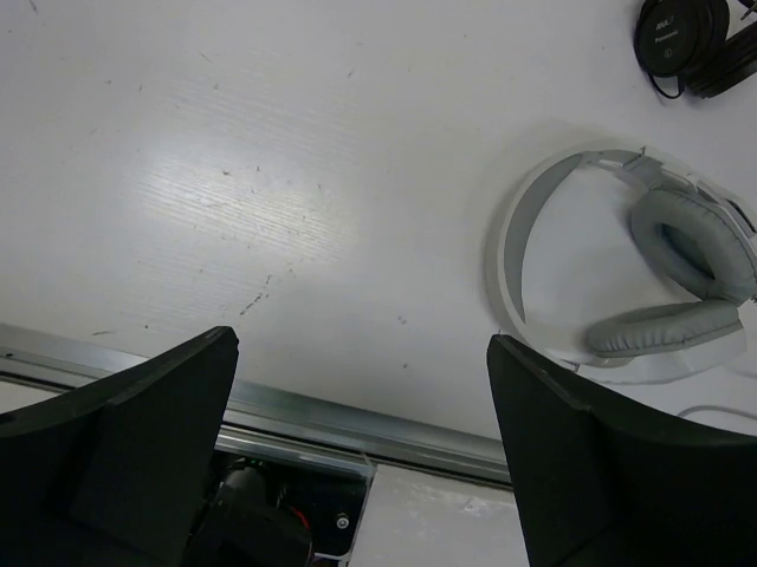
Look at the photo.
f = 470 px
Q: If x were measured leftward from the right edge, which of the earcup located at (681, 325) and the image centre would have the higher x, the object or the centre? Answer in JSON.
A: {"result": "the centre"}
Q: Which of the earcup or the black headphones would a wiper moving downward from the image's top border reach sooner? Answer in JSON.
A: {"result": "the black headphones"}
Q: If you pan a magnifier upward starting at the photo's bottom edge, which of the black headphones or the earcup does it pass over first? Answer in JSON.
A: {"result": "the earcup"}
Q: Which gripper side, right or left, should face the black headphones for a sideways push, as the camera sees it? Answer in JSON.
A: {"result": "right"}
